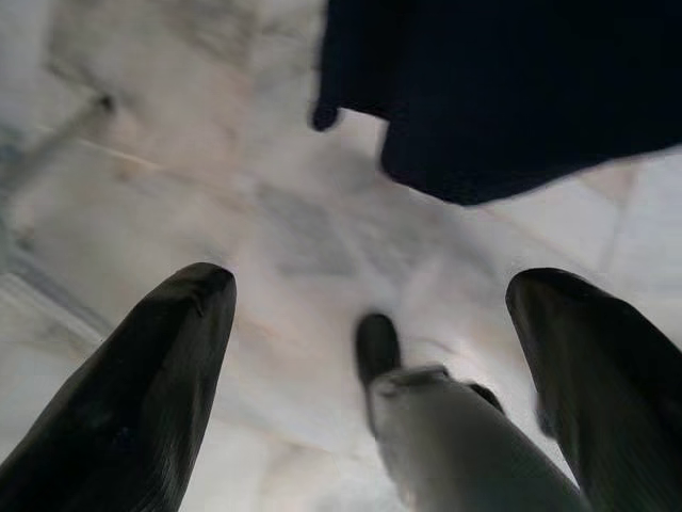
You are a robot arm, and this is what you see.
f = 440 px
How much is the distance from the spot at pixel (172, 81) to the spot at pixel (162, 86)? (in metres)
0.019

Which is the more distant of the spot at pixel (131, 350) and the spot at pixel (152, 168)?
spot at pixel (152, 168)

ok so the spot at pixel (548, 342) and the spot at pixel (172, 81), which one is further away from the camera in this shot
spot at pixel (172, 81)

Can you tell how far the spot at pixel (162, 86) is from the camera? (in metres)
0.720

Range to the spot at pixel (350, 472)? (in metres)
0.646

Using depth, how far is the spot at pixel (131, 350) from the spot at pixel (548, 342)? (in metres)
0.074

